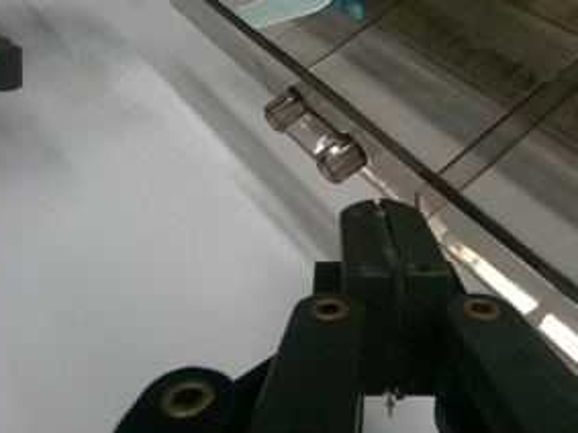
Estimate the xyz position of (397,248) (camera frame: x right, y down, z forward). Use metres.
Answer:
(0.020, 0.006, 0.081)

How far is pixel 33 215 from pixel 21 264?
0.87 inches

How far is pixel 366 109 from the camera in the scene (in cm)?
18.6

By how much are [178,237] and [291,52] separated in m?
0.106

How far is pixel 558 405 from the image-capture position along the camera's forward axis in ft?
0.155

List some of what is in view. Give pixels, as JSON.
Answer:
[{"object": "clear bar handle", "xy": [313, 135]}, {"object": "blue cap", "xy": [303, 1]}]

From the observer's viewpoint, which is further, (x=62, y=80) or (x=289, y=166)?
(x=62, y=80)

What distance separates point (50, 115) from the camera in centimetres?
22.3

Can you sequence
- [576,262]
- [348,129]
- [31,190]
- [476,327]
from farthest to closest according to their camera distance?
1. [31,190]
2. [576,262]
3. [348,129]
4. [476,327]

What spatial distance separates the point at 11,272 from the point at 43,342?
3.5 centimetres

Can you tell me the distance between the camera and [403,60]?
7.74 inches

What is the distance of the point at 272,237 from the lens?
16.2 centimetres

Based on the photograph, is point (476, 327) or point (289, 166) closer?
point (476, 327)

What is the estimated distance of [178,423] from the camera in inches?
2.05

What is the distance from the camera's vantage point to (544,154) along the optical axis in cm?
15.5

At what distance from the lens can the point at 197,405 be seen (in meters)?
0.055

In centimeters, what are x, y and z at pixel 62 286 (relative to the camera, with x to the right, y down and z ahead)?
(-8.1, 2.5, 17.0)

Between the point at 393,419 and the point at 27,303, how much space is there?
0.436 ft
